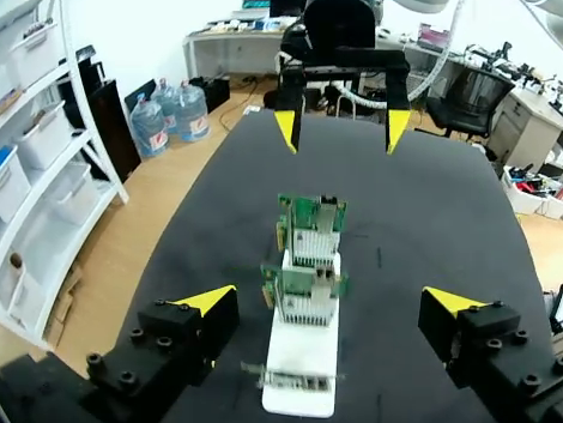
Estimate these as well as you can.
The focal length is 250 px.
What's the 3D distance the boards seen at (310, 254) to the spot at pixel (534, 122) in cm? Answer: ~194.9 centimeters
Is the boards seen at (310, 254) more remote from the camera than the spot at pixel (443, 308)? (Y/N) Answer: Y
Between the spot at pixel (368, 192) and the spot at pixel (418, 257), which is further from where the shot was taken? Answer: the spot at pixel (368, 192)
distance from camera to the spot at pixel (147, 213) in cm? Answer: ~144.2 centimeters
